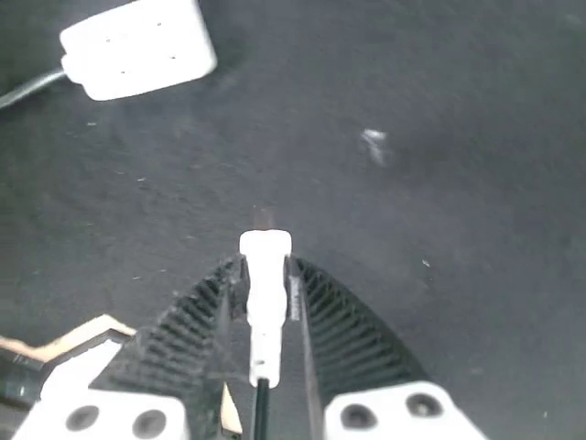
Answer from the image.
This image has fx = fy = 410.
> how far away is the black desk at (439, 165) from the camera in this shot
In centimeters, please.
19.3 cm
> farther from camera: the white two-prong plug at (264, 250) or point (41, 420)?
the white two-prong plug at (264, 250)
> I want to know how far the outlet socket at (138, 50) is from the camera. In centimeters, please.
16.0 cm
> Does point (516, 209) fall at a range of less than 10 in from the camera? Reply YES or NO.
YES
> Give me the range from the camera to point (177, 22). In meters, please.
0.155 m
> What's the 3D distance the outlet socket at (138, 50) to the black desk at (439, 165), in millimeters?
138 mm
